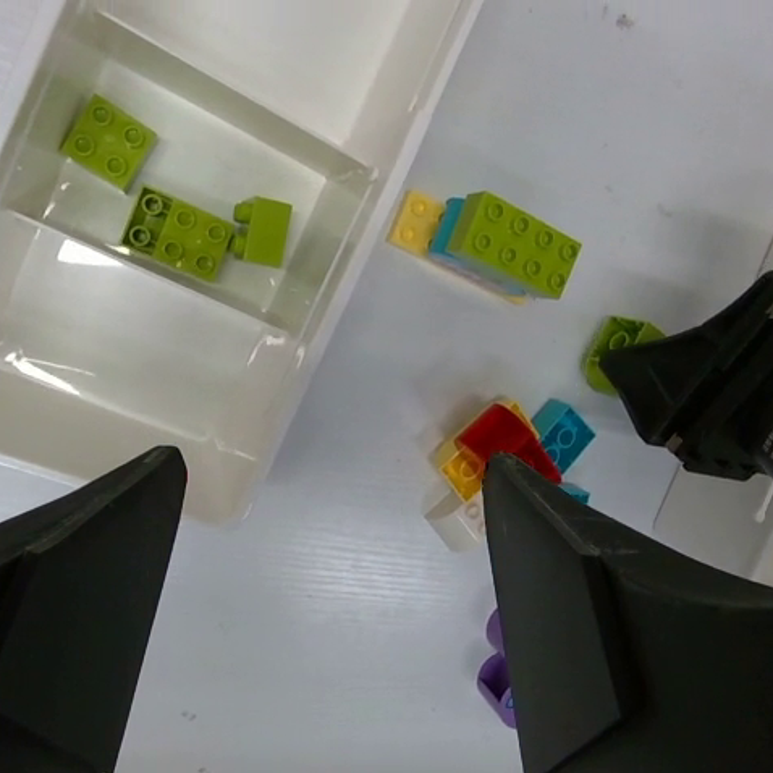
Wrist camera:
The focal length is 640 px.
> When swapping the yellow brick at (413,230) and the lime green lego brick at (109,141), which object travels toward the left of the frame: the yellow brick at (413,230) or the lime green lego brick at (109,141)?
the yellow brick
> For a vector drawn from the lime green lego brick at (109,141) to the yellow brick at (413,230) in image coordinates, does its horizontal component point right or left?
right
